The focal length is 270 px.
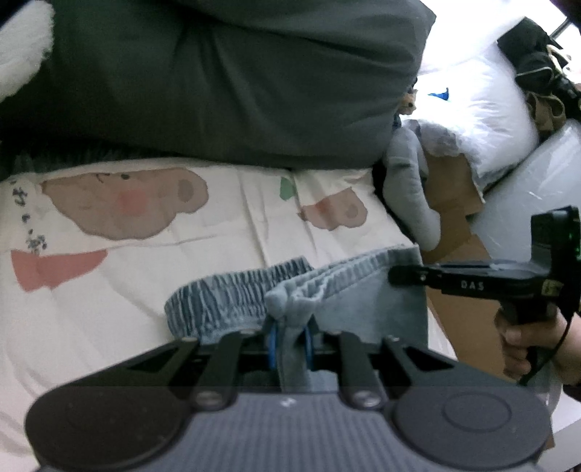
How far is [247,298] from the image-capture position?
206mm

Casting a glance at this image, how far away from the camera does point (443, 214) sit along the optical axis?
662mm

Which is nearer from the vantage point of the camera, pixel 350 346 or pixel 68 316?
pixel 350 346

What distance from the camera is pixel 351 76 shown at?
349 millimetres

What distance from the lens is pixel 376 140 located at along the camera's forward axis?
18.71 inches

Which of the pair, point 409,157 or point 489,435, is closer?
point 489,435

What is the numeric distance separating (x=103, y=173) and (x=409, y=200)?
53.3 cm

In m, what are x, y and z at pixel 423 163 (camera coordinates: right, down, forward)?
(0.350, -0.243, 0.618)

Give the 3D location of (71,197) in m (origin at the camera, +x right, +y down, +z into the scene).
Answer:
(-0.213, -0.059, 0.199)

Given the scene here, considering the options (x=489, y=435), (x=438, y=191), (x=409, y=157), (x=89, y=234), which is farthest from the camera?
(x=438, y=191)

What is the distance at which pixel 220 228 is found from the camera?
31.2cm

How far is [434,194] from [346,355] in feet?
2.36

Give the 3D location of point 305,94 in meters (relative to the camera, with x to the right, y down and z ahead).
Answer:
(0.024, -0.234, 0.343)

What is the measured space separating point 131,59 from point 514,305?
46.9cm

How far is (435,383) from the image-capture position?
0.200 ft

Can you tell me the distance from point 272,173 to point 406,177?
0.28m

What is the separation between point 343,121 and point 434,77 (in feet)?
1.63

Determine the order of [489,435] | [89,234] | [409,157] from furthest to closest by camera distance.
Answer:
[409,157], [89,234], [489,435]

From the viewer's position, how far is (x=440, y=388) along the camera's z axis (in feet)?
0.19

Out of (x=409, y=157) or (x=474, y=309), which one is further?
(x=474, y=309)

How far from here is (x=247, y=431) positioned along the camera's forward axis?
0.158ft

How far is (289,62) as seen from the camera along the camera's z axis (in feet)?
0.96

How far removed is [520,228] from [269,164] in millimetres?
763
